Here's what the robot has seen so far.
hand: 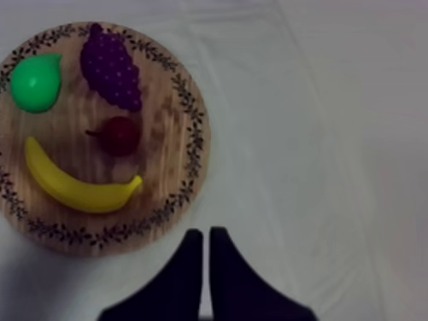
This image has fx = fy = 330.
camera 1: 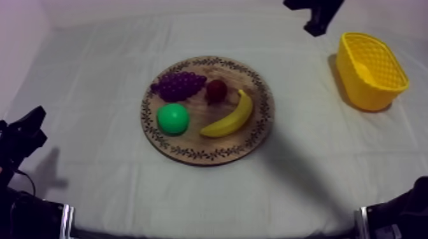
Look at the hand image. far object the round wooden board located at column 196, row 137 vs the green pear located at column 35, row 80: The round wooden board.
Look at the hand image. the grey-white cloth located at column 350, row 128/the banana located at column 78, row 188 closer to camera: The banana.
